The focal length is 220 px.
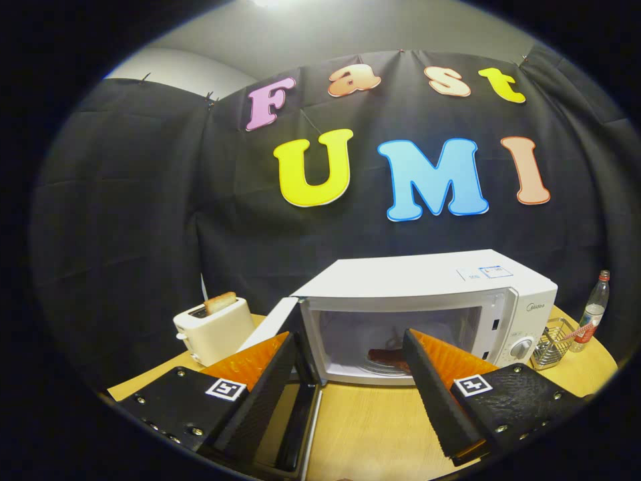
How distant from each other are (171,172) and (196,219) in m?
0.279

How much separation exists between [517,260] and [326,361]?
0.634 meters

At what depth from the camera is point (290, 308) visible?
26.2 cm

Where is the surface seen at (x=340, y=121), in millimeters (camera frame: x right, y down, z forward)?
(59, -503, 691)

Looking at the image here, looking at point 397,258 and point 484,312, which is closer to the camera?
point 484,312

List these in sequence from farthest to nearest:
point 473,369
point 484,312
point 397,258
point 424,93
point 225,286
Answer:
1. point 225,286
2. point 424,93
3. point 397,258
4. point 484,312
5. point 473,369

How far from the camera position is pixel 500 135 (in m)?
0.470

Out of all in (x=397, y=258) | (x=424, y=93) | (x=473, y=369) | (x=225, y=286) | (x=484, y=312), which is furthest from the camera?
(x=225, y=286)

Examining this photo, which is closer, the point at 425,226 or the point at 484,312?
the point at 484,312

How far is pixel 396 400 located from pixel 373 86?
1081mm

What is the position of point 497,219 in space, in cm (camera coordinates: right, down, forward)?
(53.5, -8.2, 50.6)

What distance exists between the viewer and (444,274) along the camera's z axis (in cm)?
27.9

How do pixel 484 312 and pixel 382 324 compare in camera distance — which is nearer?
pixel 484 312

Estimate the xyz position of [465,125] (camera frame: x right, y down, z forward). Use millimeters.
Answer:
(470, -465, 524)

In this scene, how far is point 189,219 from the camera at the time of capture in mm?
852

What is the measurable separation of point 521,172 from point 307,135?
2.535 ft

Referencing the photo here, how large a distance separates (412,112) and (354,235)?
546mm

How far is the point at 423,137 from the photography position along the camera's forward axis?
0.585 m

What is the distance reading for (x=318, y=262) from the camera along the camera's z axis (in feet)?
2.374

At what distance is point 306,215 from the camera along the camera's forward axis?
73.5cm

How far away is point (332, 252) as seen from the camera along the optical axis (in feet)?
2.322

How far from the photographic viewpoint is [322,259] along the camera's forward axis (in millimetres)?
718

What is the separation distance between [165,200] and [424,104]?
1084mm
